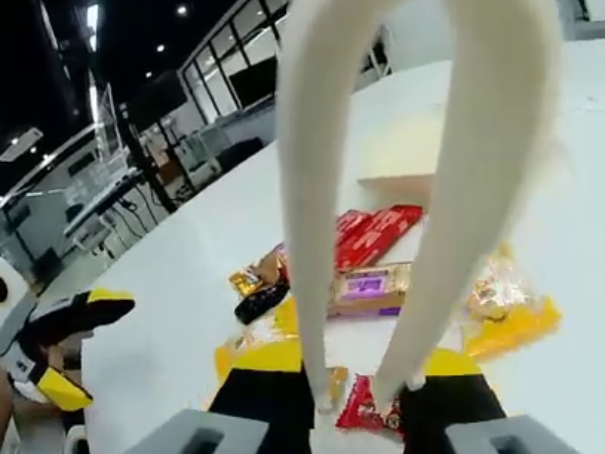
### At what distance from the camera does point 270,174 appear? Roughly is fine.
Approx. 55 cm

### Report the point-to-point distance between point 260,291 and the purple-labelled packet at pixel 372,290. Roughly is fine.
Approx. 10 cm

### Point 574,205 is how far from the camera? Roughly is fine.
Approx. 16 cm

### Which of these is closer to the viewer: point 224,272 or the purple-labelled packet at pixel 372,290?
The purple-labelled packet at pixel 372,290

